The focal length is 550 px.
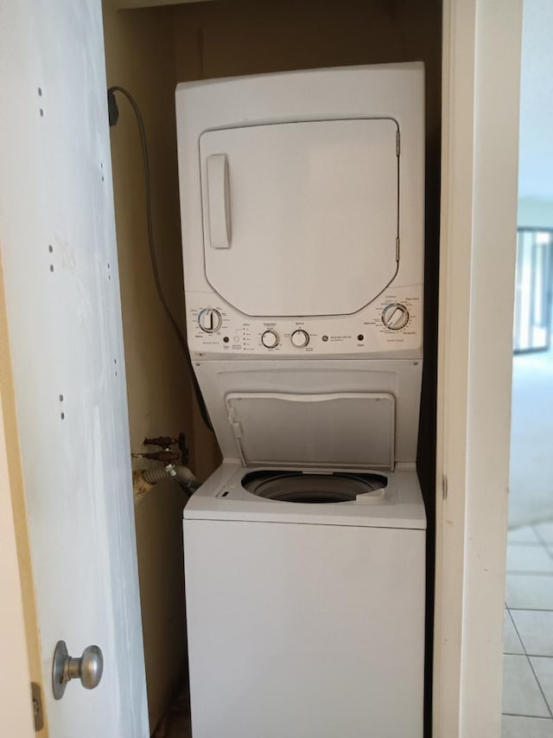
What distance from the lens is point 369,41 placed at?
196 centimetres

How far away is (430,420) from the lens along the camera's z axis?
209 centimetres

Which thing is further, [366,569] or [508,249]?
[366,569]

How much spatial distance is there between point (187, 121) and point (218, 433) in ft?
3.14

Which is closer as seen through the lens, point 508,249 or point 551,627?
point 508,249

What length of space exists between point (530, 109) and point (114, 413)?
3645 millimetres

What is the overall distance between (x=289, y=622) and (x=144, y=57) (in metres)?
1.82

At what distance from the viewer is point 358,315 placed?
60.5 inches

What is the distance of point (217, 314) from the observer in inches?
63.2

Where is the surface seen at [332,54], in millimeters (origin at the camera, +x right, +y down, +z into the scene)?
(201, -1130, 1994)

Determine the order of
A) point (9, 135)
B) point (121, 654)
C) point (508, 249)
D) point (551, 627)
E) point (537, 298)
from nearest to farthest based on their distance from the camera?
point (9, 135) → point (121, 654) → point (508, 249) → point (551, 627) → point (537, 298)

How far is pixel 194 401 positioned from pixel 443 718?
4.55 feet

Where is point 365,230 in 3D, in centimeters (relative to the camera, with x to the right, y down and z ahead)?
(24, -37, 150)

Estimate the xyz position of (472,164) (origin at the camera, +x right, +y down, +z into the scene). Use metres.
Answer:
(0.43, -0.45, 1.23)

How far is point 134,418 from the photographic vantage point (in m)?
1.72

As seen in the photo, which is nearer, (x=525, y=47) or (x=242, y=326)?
(x=242, y=326)

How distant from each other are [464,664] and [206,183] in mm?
1442

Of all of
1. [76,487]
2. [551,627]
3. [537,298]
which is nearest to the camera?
[76,487]

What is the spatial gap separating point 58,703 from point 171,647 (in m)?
1.46

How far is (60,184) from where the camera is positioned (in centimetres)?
75

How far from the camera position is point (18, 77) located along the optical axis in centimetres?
65

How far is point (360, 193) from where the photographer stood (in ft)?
4.88

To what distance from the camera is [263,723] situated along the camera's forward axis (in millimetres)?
1594
